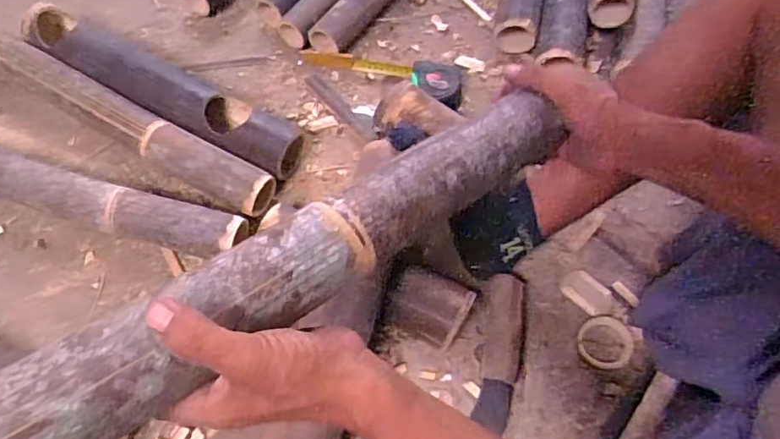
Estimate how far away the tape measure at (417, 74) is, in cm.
89.2
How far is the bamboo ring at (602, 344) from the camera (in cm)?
69.3
